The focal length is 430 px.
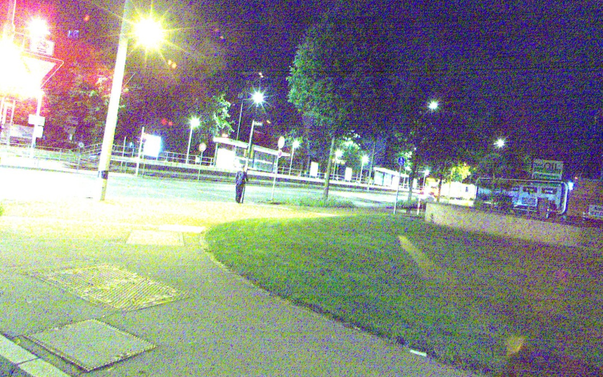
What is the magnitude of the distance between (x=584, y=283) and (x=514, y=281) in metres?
0.91

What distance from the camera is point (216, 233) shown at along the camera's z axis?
878 cm

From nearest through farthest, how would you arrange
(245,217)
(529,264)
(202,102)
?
(529,264), (245,217), (202,102)

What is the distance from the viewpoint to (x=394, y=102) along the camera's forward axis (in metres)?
23.7

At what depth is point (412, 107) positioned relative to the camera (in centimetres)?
3539

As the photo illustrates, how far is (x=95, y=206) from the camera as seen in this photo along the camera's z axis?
12.2m

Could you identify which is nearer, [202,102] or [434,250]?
[434,250]

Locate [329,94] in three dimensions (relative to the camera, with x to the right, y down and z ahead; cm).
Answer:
(151, -492, 2300)

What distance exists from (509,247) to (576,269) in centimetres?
93

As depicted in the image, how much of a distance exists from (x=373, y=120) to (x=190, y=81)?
122 ft

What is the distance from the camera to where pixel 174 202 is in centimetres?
1607

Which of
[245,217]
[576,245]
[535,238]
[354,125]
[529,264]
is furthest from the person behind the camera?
[354,125]

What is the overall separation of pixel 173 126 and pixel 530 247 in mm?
55849

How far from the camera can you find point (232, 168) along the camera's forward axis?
50.9 m

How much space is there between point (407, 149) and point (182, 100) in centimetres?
3079

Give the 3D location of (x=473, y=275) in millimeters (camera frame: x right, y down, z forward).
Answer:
(2272, 1105, 5551)

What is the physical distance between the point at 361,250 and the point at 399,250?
0.58 metres

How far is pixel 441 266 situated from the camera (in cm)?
584

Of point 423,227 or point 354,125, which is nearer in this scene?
point 423,227

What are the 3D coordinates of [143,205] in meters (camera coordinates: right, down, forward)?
(-5.02, 0.52, 13.77)

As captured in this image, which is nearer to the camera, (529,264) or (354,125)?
(529,264)

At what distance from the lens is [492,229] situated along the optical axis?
25.0ft

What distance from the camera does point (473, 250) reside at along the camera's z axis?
6.32 meters
